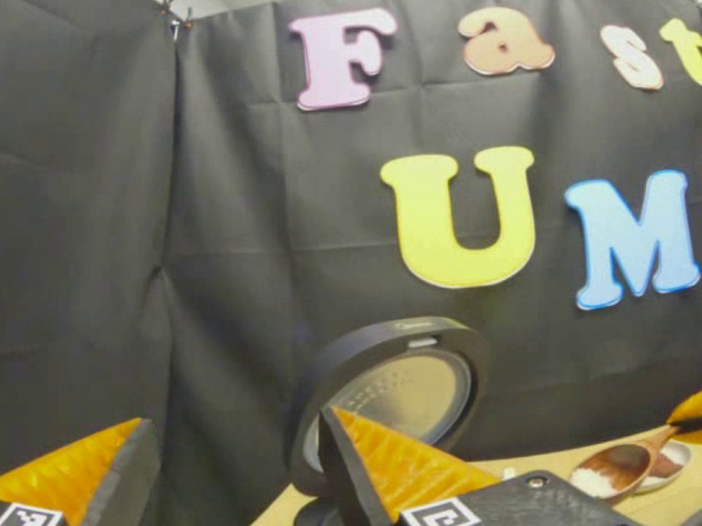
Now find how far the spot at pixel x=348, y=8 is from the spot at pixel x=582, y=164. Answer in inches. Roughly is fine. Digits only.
32

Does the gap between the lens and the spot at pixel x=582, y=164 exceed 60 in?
No

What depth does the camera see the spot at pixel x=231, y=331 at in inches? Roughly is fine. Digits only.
37

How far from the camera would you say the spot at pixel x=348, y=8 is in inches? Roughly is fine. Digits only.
39

